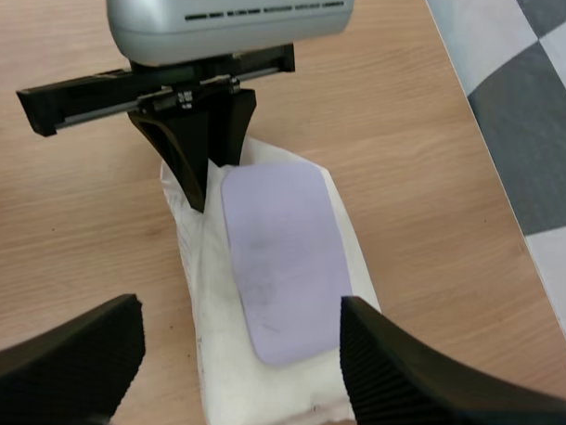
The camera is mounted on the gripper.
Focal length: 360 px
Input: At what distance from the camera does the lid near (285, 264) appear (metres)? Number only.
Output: 0.211
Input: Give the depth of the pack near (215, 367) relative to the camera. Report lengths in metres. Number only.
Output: 0.190
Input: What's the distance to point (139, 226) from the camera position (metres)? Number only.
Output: 0.269
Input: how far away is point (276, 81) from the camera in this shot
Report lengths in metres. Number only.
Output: 0.326
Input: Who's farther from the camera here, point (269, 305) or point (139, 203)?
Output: point (139, 203)
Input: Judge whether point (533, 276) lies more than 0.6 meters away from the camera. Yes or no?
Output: No
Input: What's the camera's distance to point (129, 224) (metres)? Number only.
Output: 0.268
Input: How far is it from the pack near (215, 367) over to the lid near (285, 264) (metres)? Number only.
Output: 0.067
